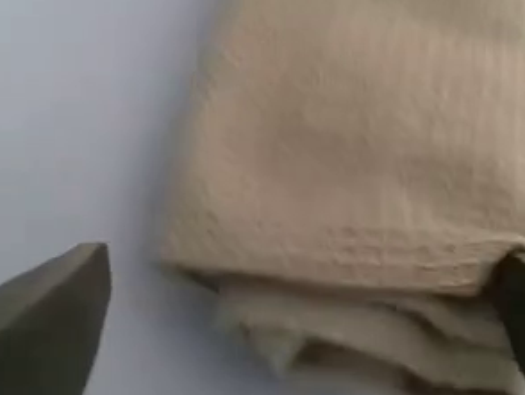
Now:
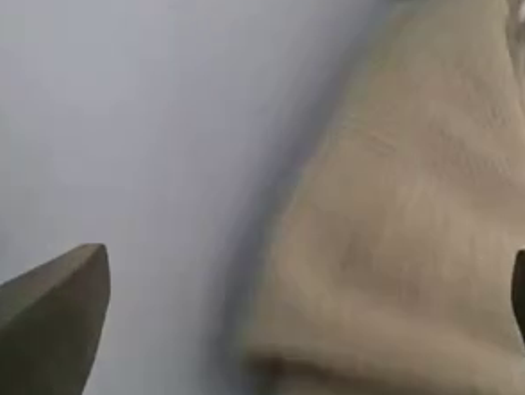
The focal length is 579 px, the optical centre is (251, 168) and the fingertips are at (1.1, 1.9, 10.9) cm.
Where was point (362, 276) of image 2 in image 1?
[296, 146]
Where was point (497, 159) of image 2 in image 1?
out of view
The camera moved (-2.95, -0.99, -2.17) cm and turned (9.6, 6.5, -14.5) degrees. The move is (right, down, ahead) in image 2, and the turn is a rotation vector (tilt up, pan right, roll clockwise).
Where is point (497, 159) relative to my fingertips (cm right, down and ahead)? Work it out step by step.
In image 1: out of view, so can't triangulate
Depth by eye ≈ 18.7 cm
Right of the camera = (x - centre x) × depth / focal length = (497 - 251) × 18.7 / 579 = 7.9 cm
Down from the camera = (y - centre y) × depth / focal length = (159 - 168) × 18.7 / 579 = -0.3 cm
From the fingertips = (right, down, depth) - fingertips = (7.9, -0.3, 18.7) - (1.1, 1.9, 10.9) = (6.8, -2.2, 7.8) cm
Would the fingertips close on that exact spot? no
